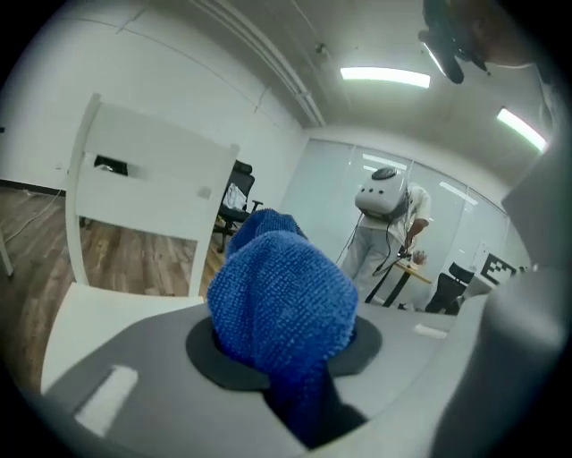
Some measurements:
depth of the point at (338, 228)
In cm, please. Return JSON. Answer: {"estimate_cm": 241}
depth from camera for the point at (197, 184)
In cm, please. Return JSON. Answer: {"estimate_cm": 26}
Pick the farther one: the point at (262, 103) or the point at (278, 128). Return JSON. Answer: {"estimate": "point at (278, 128)"}
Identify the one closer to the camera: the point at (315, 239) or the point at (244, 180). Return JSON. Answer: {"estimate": "point at (244, 180)"}
